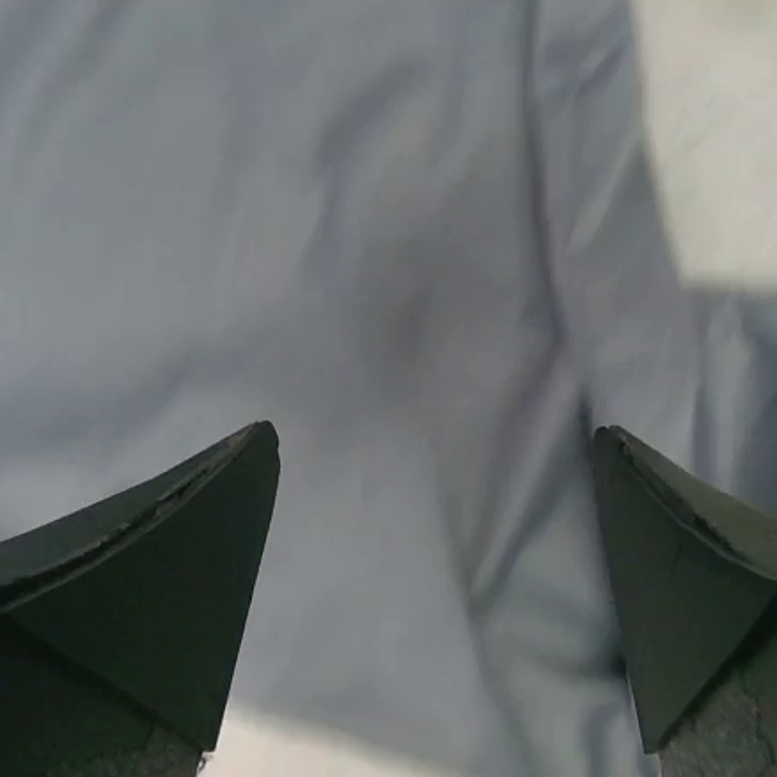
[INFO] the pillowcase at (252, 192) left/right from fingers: 8.5 centimeters to the left
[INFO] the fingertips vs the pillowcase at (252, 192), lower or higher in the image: lower
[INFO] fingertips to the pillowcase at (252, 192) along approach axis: 15.6 centimeters
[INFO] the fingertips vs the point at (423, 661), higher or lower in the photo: higher
